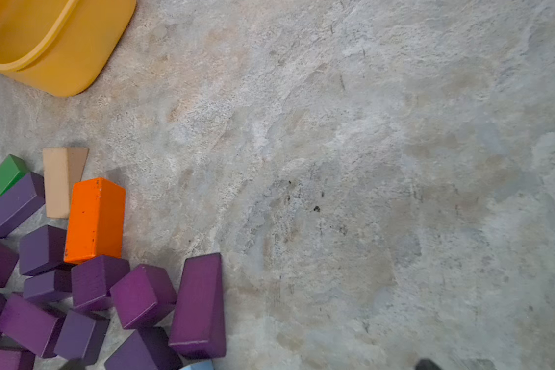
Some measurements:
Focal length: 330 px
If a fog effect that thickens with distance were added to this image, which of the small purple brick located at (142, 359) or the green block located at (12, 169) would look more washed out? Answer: the green block
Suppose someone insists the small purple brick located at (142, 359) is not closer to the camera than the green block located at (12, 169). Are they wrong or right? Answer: wrong
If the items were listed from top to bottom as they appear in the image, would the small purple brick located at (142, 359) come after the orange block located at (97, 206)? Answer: yes
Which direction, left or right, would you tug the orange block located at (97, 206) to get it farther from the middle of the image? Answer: left
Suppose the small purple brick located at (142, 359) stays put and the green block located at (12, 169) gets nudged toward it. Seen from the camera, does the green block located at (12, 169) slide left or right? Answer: right
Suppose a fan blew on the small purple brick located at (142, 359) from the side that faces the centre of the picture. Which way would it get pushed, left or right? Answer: left
